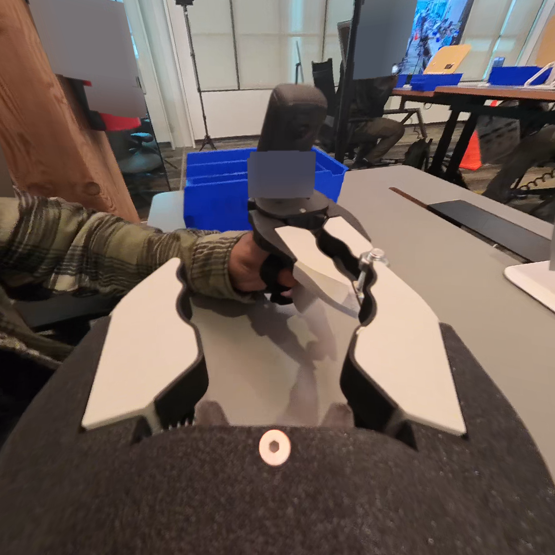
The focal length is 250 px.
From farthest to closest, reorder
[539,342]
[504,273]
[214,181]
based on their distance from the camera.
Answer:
1. [214,181]
2. [504,273]
3. [539,342]

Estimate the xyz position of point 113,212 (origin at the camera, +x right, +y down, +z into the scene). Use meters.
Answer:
(-0.432, -0.175, 0.654)

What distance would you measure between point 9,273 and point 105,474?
1.225ft

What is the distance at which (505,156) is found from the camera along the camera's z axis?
224.8 cm

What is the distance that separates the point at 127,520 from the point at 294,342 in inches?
9.77

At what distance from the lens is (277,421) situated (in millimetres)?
220

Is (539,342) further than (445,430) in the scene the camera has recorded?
Yes

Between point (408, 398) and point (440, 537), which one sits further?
point (408, 398)

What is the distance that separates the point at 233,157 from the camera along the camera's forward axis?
0.568 meters

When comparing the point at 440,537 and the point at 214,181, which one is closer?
the point at 440,537

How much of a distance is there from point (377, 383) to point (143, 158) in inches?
101.27

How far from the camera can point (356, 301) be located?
0.161 meters

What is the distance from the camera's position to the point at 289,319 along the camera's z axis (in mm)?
309

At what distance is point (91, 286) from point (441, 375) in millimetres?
400

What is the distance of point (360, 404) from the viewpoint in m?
0.071

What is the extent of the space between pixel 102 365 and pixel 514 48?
821.2 centimetres

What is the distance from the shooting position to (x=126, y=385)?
0.209 feet

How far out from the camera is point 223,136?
4567 mm

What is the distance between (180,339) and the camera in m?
0.077

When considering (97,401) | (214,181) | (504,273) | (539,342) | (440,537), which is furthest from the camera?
(214,181)

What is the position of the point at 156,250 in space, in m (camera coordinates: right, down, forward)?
(-0.152, -0.035, 0.311)

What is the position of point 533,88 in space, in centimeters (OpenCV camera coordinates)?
(143.9, -106.9, 139.1)

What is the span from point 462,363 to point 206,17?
17.800ft
